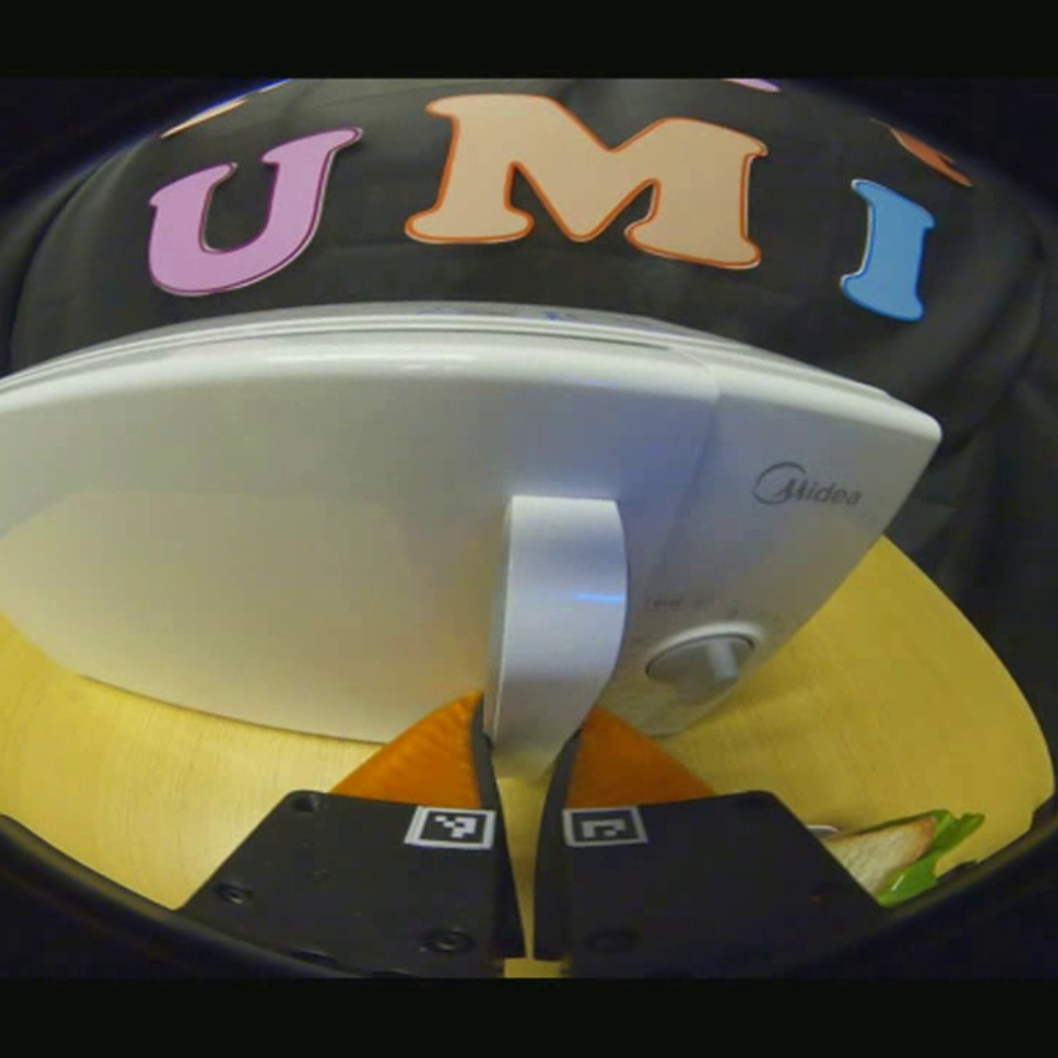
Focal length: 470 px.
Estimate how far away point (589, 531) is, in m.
0.10
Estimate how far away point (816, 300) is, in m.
0.40
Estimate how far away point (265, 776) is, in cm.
18.9
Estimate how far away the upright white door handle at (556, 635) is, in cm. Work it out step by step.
True span ≈ 2.5 cm
Edges: (494, 629), (621, 643)
Span in pixels = √((621 − 494)² + (643 − 629)²) = 128 px
Depth = focal length × true span ÷ span in pixels = 470 × 2.5 ÷ 128 = 9.2 cm
